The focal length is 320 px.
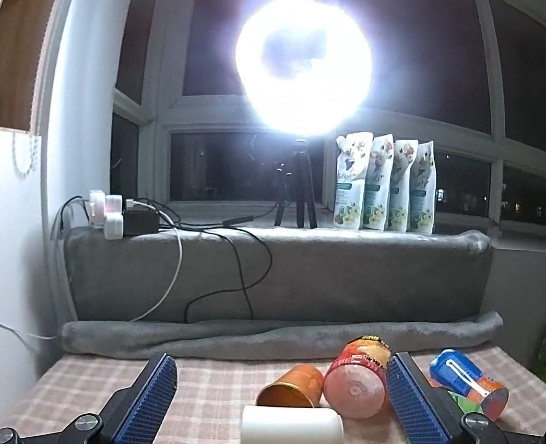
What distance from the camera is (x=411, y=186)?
741 mm

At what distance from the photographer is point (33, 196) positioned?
46.2 cm

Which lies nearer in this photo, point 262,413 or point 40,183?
point 262,413

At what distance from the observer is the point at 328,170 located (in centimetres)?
130.0

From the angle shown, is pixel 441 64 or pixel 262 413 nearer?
pixel 262 413

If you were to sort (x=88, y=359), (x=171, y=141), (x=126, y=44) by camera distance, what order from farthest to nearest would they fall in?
(x=171, y=141) → (x=126, y=44) → (x=88, y=359)

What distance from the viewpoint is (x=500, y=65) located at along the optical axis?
49.90 inches

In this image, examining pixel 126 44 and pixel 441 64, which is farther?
pixel 441 64

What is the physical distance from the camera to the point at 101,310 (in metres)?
0.513

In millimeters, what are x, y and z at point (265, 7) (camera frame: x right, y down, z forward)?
(-16, -418, 521)

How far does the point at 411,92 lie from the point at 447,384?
4.321 feet

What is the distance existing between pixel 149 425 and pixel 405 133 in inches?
56.36

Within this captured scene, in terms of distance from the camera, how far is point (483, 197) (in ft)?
4.510

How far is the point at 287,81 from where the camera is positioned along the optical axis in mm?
604

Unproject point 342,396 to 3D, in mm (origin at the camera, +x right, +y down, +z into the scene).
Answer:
(84, 208, 339)

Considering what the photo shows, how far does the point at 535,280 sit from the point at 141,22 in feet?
5.214

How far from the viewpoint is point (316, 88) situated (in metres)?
0.610

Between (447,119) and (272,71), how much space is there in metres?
1.107

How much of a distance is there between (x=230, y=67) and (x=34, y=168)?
3.149 feet

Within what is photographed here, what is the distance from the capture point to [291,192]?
24.01 inches

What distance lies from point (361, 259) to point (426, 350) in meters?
0.210

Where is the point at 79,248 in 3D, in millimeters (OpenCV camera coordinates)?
(-345, 36, 499)

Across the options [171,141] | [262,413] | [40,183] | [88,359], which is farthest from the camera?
[171,141]
